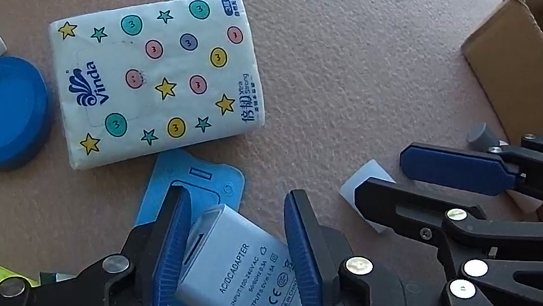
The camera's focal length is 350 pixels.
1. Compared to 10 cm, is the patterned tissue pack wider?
No
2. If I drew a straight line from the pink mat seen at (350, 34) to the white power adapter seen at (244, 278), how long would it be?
Estimated: 14.8 cm.
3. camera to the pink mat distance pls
Somewhere near 19.5 cm.
